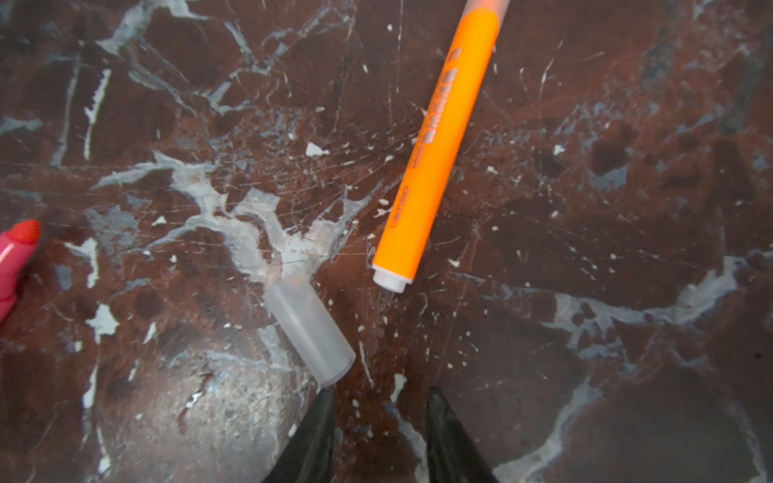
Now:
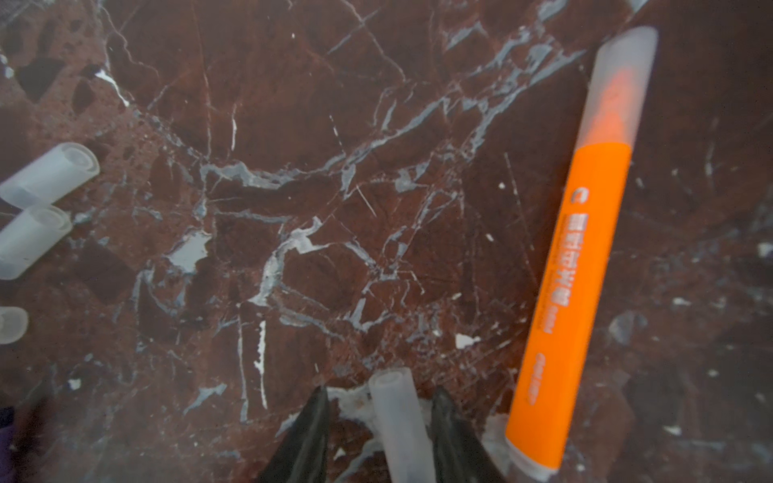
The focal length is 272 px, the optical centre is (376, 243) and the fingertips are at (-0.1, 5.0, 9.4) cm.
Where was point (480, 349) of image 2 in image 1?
[326, 161]
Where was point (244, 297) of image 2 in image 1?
[92, 37]
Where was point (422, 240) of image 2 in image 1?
[304, 49]
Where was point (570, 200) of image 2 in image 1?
[450, 56]
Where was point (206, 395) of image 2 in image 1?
[12, 127]
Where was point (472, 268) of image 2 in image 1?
[341, 89]
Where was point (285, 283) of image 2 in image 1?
[145, 39]
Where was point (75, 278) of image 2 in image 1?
out of view
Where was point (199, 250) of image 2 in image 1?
out of view
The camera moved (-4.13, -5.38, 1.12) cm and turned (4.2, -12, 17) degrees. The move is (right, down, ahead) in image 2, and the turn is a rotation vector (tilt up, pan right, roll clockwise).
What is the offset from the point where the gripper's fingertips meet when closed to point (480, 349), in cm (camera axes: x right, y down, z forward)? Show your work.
In image 1: (326, 161)
Lens distortion: small, but non-square pixels can throw off triangulation
Estimated depth ≈ 9.8 cm
Right of the camera ≈ 3.7 cm
Down from the camera ≈ 3.6 cm
From the fingertips = (right, down, depth) - fingertips = (3.7, 3.6, 9.8) - (-0.1, 5.0, 9.4) = (3.8, -1.4, 0.4) cm
Between the fingers? maybe
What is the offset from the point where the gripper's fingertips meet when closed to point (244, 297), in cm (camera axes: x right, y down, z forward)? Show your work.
In image 1: (92, 37)
Lens distortion: small, but non-square pixels can throw off triangulation
Estimated depth ≈ 11.4 cm
Right of the camera ≈ -5.5 cm
Down from the camera ≈ 2.1 cm
From the fingertips = (right, down, depth) - fingertips = (-5.5, 2.1, 11.4) - (-0.1, 5.0, 9.4) = (-5.4, -2.9, 2.0) cm
Between the fingers? no
